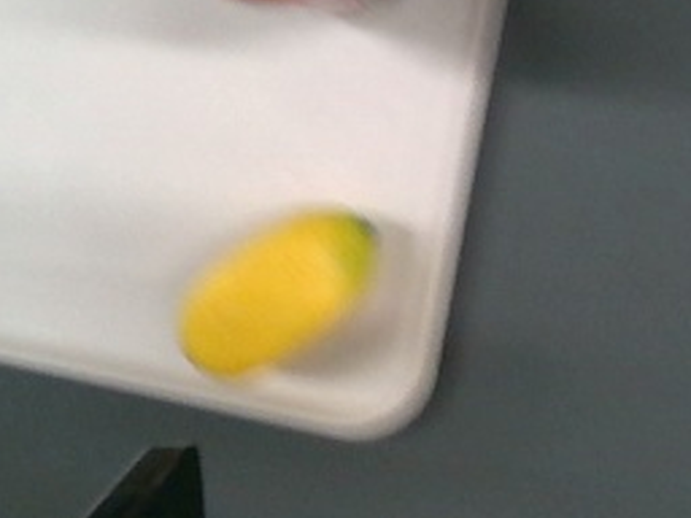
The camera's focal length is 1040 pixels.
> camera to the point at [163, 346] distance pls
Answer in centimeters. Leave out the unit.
46.8
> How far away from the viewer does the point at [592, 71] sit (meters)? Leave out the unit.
0.404
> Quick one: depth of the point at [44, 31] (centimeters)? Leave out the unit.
45.8
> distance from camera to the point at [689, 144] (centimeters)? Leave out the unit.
39.9
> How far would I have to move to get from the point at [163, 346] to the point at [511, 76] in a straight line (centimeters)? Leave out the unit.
18.5
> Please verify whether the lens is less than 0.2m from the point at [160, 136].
no
